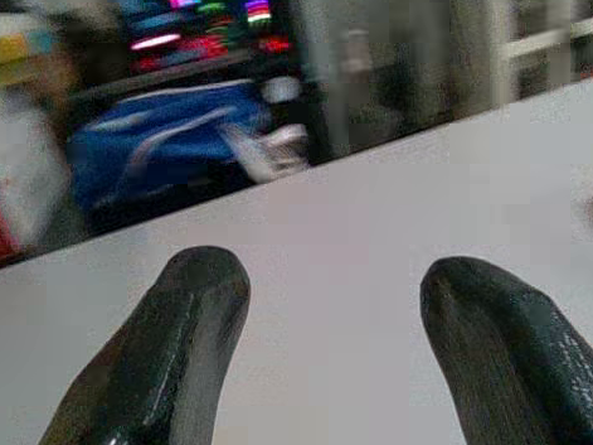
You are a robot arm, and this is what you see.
Seen from the camera, pixel (189, 116) lies at a depth of seventy-two centimetres.
Seen from the camera, pixel (508, 368) lies at a depth of seven centimetres.
Seen from the camera, pixel (231, 98) lies at a depth of seventy-nine centimetres.
Seen from the camera, pixel (77, 120) lies at a depth of ninety-three centimetres.
Seen from the camera, pixel (492, 277) lies at a depth of nine centimetres.
Seen from the camera, pixel (229, 140) lies at a depth of seventy-three centimetres.
In this image, the depth of pixel (57, 135) is roughly ninety centimetres.
